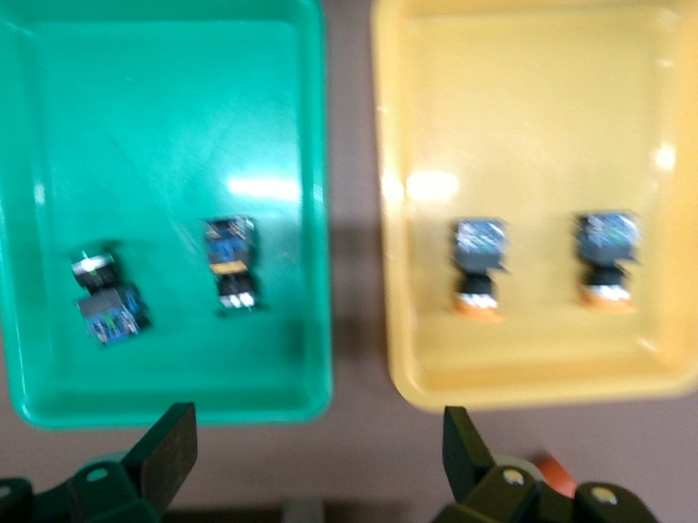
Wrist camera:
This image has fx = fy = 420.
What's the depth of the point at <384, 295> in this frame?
about 35.4 cm

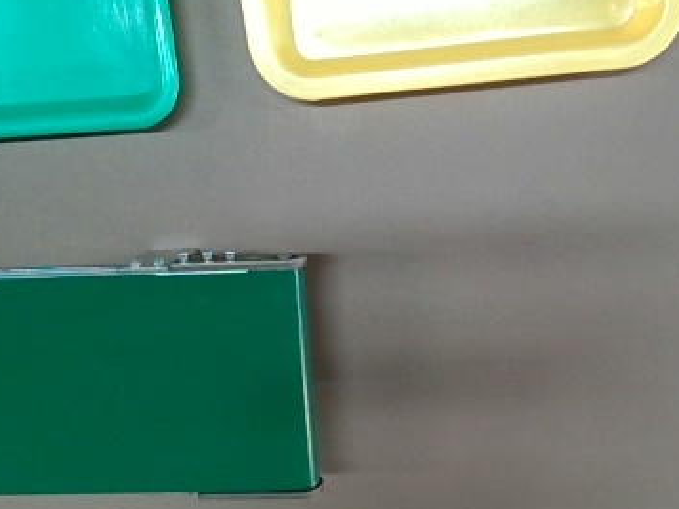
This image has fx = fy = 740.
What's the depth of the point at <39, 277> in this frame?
about 47.2 cm

